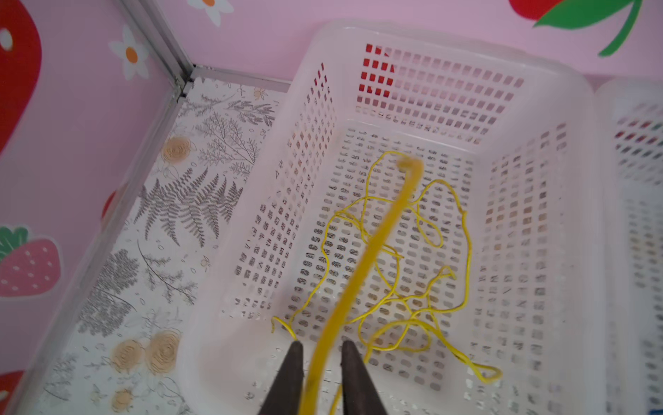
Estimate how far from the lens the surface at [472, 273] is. approx. 26.1 cm
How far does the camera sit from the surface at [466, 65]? approx. 25.6 cm
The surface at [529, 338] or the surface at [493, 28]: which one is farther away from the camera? the surface at [493, 28]
